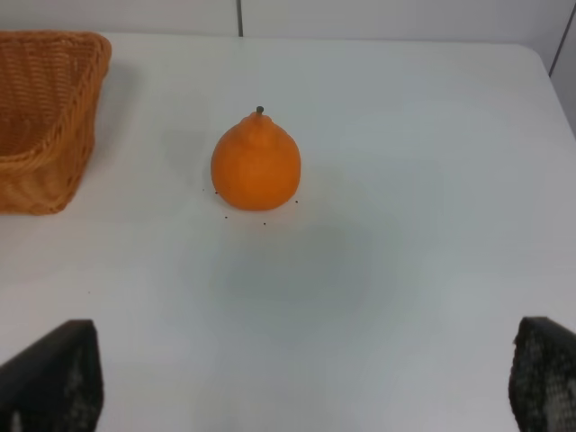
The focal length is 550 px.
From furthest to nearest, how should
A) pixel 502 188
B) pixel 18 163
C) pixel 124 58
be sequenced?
1. pixel 124 58
2. pixel 502 188
3. pixel 18 163

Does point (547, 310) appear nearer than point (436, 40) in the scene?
Yes

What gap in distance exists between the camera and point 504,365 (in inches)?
15.52

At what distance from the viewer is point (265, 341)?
41.2 centimetres

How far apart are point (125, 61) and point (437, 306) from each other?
18.08 inches

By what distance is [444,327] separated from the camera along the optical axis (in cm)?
41.7

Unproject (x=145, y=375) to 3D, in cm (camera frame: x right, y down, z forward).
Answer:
(-10.3, 11.4, 39.5)

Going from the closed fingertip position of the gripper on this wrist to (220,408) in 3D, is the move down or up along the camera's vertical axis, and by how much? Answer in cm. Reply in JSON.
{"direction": "down", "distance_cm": 10.1}

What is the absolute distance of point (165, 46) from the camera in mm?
675

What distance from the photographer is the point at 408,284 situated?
44.3 centimetres

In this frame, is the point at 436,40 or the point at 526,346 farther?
the point at 436,40

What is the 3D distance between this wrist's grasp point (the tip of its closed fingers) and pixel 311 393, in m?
0.279

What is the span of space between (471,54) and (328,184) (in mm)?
277

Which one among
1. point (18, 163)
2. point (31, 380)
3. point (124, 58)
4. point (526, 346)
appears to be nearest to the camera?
point (31, 380)

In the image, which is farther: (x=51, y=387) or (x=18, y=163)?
(x=18, y=163)

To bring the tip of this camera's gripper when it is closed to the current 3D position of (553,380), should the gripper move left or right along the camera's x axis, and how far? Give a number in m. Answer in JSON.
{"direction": "right", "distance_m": 0.051}

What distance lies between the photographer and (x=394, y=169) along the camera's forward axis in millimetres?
530

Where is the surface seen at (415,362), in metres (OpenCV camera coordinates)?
(0.091, 0.105, 0.398)

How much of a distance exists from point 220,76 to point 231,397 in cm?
38.4

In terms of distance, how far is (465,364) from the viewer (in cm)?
39.6

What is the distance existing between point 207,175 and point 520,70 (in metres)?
0.381

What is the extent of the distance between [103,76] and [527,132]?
41.9 cm

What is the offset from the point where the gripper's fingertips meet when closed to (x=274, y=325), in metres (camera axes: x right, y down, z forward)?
(-0.014, 0.053, 0.300)

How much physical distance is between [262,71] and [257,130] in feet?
0.745

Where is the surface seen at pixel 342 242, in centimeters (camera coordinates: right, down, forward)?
(4.5, 2.2, 47.3)

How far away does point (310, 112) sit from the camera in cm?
58.7

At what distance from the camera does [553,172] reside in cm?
52.6
